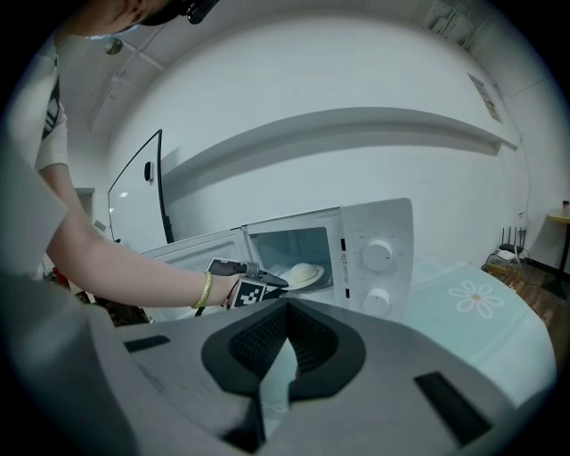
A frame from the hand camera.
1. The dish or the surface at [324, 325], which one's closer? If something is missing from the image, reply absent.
The surface at [324, 325]
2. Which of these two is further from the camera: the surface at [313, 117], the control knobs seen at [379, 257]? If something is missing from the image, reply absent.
The surface at [313, 117]
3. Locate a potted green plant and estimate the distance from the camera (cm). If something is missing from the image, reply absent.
absent
